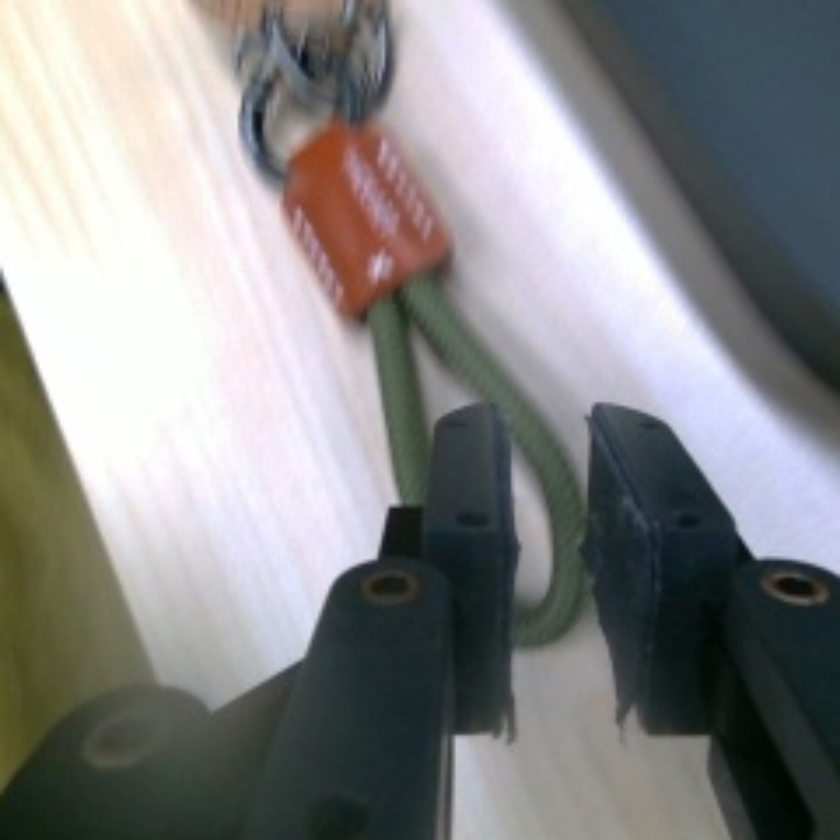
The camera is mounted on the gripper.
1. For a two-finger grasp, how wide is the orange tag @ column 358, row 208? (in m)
0.025 meters
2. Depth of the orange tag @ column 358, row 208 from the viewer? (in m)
0.142 meters
